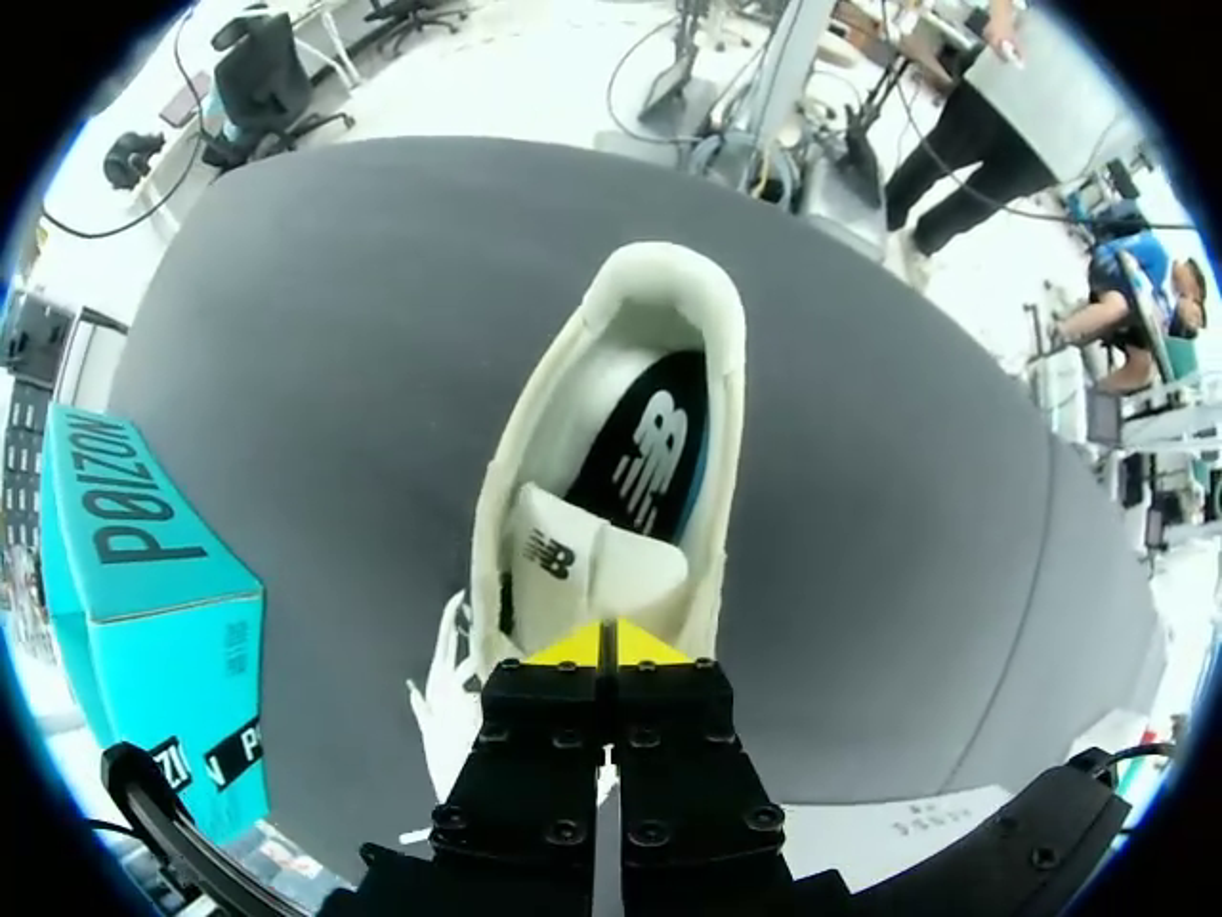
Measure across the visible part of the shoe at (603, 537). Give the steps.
Real size ≈ 8.5 cm
Endpoints: (482, 493), (721, 581)
Size in the image = √((721 − 482)² + (581 − 493)²) = 255 px
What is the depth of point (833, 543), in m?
0.206
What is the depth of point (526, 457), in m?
0.135
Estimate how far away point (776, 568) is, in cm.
20.4
